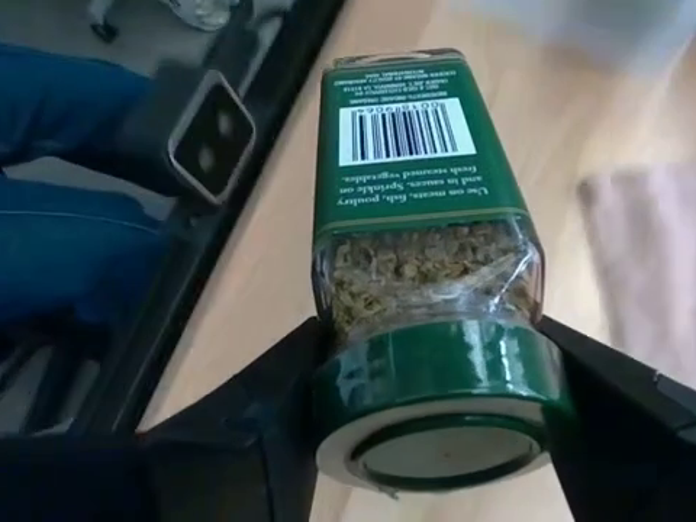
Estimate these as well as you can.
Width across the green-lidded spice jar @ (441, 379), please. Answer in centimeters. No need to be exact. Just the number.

4

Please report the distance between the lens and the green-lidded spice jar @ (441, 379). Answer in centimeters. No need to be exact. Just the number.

6

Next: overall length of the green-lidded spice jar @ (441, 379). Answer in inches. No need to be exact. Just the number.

4

